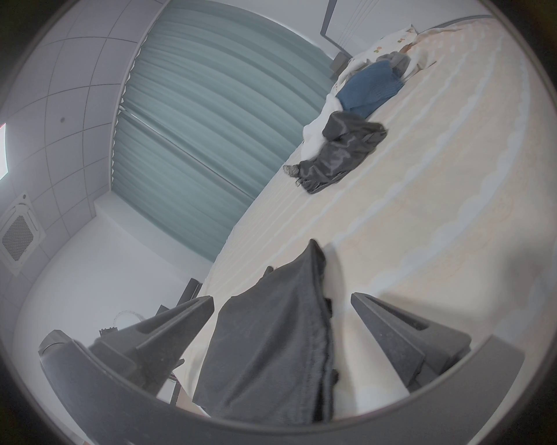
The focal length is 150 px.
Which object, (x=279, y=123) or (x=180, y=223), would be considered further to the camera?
(x=180, y=223)

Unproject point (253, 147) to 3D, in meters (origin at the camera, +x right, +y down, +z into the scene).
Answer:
(-0.265, -0.798, 1.486)

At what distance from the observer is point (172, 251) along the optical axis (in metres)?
2.261

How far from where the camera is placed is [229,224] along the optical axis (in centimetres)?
210.2

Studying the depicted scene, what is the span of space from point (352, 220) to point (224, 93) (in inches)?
68.76

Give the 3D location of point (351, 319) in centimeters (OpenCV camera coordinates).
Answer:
(5.9, 7.8, 10.1)

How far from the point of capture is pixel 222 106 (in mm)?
1247

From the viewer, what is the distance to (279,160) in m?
1.548

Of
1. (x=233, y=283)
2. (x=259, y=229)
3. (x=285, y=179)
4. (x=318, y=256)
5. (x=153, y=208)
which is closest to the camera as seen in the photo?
(x=318, y=256)

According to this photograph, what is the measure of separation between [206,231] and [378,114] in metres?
2.396

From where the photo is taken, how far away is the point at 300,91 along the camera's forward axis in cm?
113.1

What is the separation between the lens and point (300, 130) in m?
1.338

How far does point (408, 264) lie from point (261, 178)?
1.703m

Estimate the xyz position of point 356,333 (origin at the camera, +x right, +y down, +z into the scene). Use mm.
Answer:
(59, 83, 90)

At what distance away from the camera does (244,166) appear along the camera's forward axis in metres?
1.613

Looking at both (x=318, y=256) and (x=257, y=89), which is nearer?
(x=318, y=256)

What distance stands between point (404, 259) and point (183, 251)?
2958 millimetres

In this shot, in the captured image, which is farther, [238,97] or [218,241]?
[218,241]

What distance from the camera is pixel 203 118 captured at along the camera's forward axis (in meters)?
1.317

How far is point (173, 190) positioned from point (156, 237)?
1.012m

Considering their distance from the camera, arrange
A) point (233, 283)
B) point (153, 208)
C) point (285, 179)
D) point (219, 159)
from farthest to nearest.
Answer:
1. point (153, 208)
2. point (219, 159)
3. point (285, 179)
4. point (233, 283)

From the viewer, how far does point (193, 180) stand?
1.751 m

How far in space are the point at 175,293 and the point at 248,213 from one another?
88.57 inches
